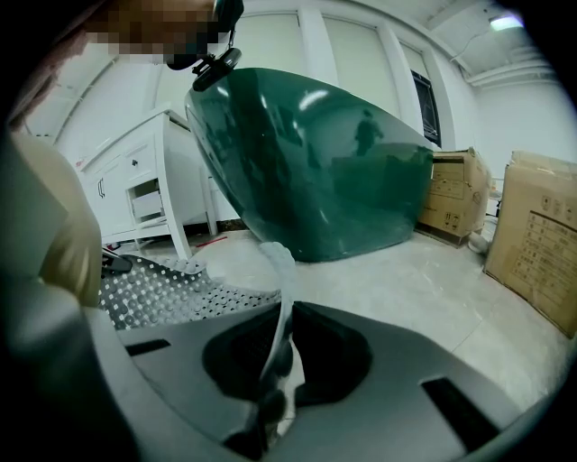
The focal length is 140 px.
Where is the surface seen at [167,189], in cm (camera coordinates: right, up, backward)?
(-56.6, 20.6, -48.8)

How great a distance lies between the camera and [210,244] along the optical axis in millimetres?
816

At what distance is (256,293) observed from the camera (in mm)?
362

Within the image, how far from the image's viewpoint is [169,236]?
102.2 cm

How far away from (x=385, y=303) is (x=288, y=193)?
416mm

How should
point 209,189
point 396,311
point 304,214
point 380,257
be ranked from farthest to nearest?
point 209,189
point 380,257
point 304,214
point 396,311

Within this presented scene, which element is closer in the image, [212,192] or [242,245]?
[242,245]

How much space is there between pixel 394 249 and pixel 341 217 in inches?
15.08

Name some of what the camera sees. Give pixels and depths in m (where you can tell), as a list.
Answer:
- mat (153, 289)
- tub (315, 170): 0.354 m

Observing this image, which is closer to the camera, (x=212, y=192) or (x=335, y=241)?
(x=335, y=241)

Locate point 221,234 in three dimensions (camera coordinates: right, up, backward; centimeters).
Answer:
(-53.7, -0.4, -100.1)

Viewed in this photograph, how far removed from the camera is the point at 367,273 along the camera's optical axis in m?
0.436

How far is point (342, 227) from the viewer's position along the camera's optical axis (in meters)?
0.465

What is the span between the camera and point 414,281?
1.164ft

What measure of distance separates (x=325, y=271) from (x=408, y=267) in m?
0.339

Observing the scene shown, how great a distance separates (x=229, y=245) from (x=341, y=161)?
710mm

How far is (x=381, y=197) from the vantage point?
44.2cm

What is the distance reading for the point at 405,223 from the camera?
54.7 cm
